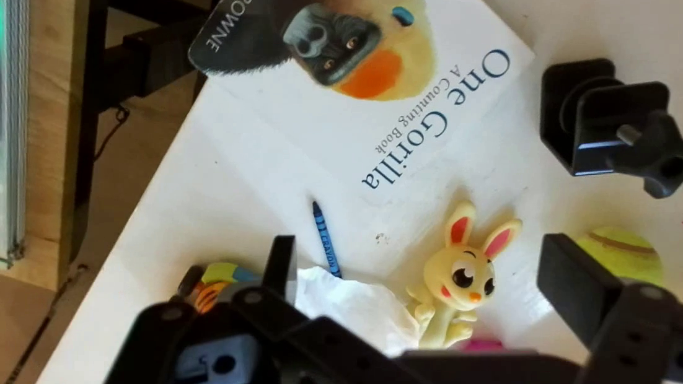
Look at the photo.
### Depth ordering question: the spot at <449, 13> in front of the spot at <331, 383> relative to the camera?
No.

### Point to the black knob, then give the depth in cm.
<657, 153>, 23 cm

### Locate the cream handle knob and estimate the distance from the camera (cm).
Not found.

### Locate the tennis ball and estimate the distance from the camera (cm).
<626, 259>, 32 cm

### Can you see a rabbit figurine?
Yes.

